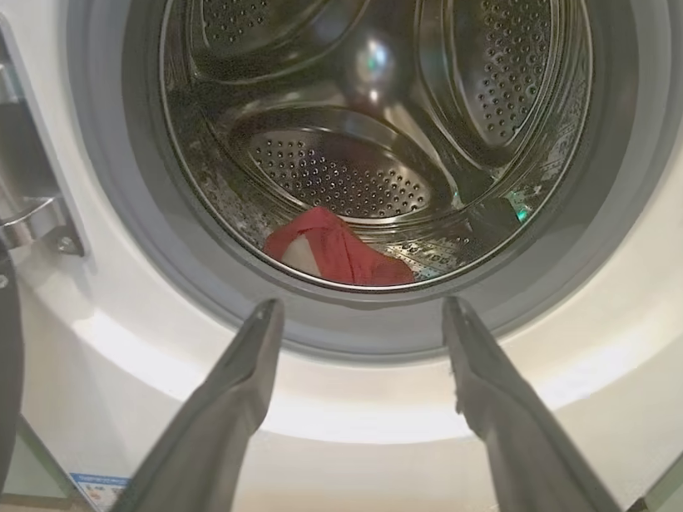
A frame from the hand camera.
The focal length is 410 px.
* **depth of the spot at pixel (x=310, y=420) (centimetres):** 36
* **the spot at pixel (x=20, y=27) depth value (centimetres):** 21
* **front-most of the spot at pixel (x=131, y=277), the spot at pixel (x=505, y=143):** spot at pixel (x=131, y=277)
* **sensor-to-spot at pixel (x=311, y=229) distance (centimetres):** 50
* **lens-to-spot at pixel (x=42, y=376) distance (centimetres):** 34
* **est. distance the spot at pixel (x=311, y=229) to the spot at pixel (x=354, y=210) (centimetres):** 18
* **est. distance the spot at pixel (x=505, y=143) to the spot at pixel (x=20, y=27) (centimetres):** 53
